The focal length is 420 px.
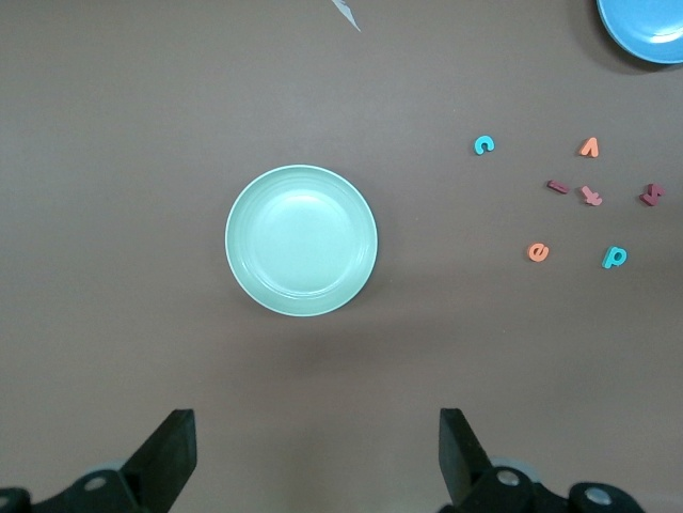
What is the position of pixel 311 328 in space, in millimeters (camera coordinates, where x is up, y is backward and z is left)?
(-94, -581, 47)

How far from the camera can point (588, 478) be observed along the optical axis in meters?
0.623

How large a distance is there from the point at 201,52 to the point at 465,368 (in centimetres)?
55.3

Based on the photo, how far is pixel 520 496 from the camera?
9.7 cm

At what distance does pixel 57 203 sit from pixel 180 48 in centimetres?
26.3

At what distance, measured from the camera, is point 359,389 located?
1.957 ft

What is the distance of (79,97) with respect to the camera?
0.527 metres

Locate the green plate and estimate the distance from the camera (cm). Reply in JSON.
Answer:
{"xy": [300, 242], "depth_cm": 55.5}

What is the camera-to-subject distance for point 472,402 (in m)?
0.602

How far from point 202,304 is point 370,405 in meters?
0.281

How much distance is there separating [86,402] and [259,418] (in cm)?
25.2

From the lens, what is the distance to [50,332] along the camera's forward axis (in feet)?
1.898

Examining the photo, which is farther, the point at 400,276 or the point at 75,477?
the point at 75,477

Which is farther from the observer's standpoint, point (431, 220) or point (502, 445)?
point (502, 445)

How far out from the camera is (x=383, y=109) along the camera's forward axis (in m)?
0.534

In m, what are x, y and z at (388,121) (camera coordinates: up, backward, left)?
(0.181, -0.536, -0.057)

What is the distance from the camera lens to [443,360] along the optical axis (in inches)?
23.26
